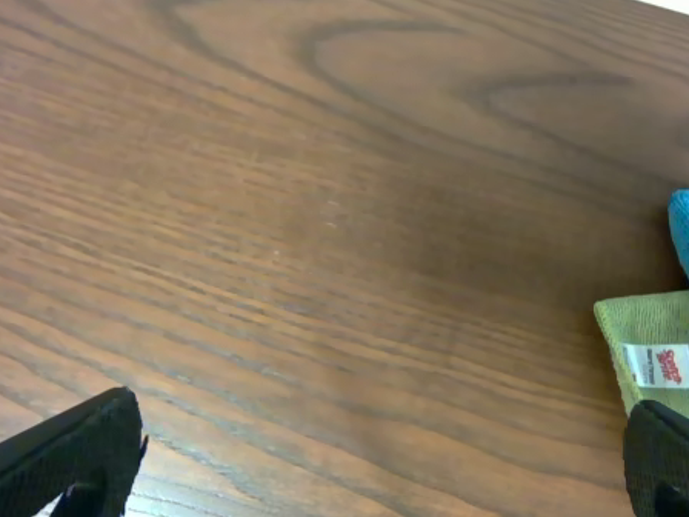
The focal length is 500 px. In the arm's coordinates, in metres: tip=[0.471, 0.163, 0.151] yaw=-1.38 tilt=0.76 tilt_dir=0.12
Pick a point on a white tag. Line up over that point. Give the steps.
White tag: pixel (659, 362)
Going straight down, the gripper lands at: (359, 427)
Error right in the picture ≈ 0.147 m
Error up in the picture ≈ 0.032 m
Picture right, in the arm's axes = (cos(yaw), sin(yaw)) = (cos(-1.38), sin(-1.38)) = (0.190, -0.982)
Picture up, in the arm's axes = (-sin(yaw), cos(yaw)) = (0.982, 0.190)
Move = error right × picture right + error up × picture up = 0.147 × (0.190, -0.982) + 0.032 × (0.982, 0.190) = (0.059, -0.138) m
Goal = tip + move = (0.471, 0.163) + (0.059, -0.138) = (0.530, 0.025) m
Length of the move = √(0.059² + (-0.138)²) = 0.150 m
Lined up before the move (within 0.02 m)? 0.150 ≥ 0.02, so no
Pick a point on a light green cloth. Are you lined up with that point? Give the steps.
Light green cloth: pixel (659, 317)
Going straight down, the gripper lands at: (359, 427)
Error right in the picture ≈ 0.154 m
Error up in the picture ≈ 0.056 m
Picture right, in the arm's axes = (cos(yaw), sin(yaw)) = (cos(-1.38), sin(-1.38)) = (0.190, -0.982)
Picture up, in the arm's axes = (-sin(yaw), cos(yaw)) = (0.982, 0.190)
Move = error right × picture right + error up × picture up = 0.154 × (0.190, -0.982) + 0.056 × (0.982, 0.190) = (0.084, -0.141) m
Goal = tip + move = (0.471, 0.163) + (0.084, -0.141) = (0.555, 0.022) m
Length of the move = √(0.084² + (-0.141)²) = 0.164 m
Lined up (within 0.02 m)? 0.164 ≥ 0.02, so no
